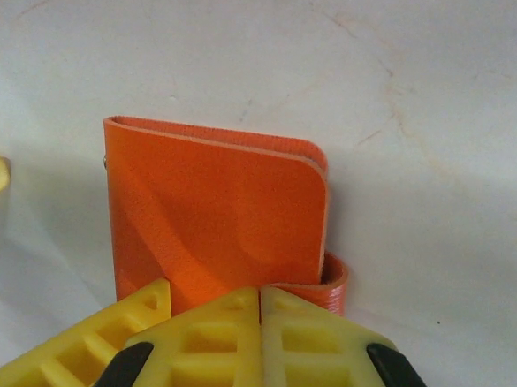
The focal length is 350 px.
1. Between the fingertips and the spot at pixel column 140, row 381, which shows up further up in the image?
The fingertips.
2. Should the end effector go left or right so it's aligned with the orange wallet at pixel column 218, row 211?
Left.
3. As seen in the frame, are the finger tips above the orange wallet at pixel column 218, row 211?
No.
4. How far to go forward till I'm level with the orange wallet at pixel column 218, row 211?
13 mm.
